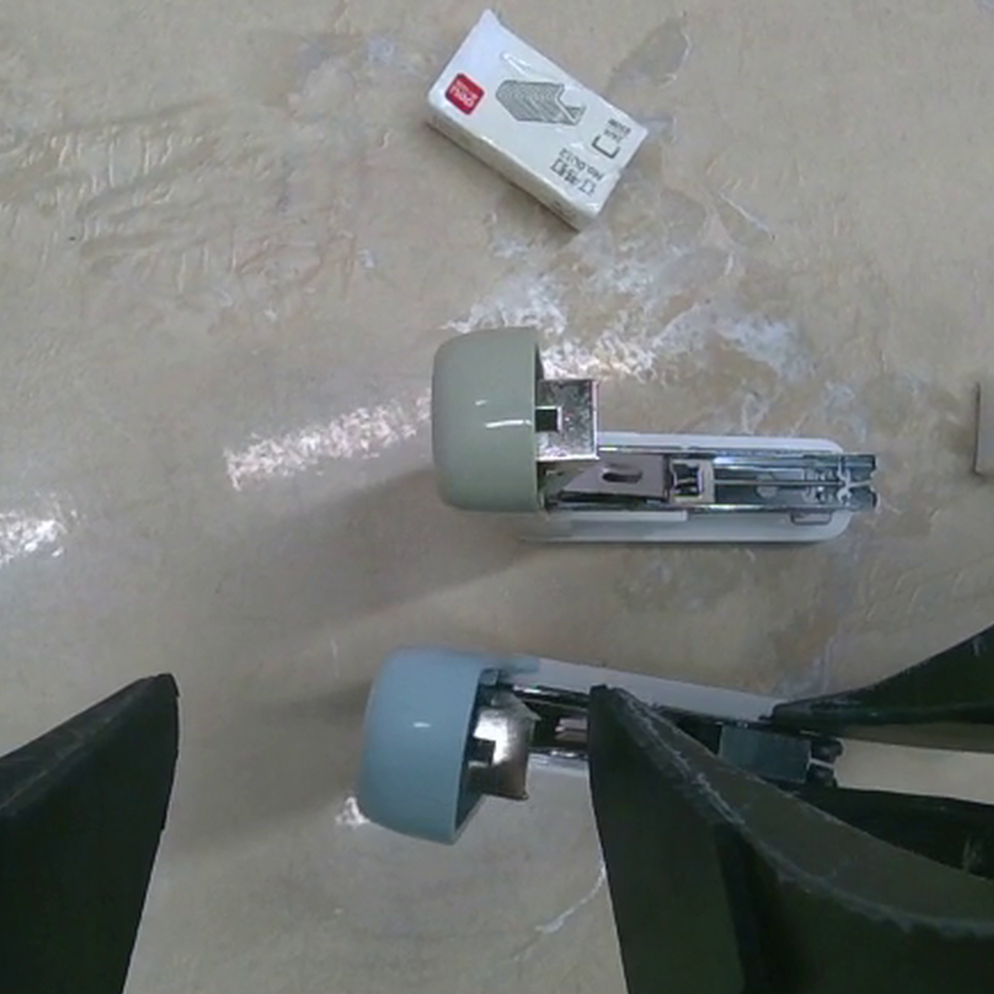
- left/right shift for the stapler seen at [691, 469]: 7.6 cm right
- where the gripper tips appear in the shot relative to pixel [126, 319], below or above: below
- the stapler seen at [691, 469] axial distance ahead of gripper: 8.7 cm
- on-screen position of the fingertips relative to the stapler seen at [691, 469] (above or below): below
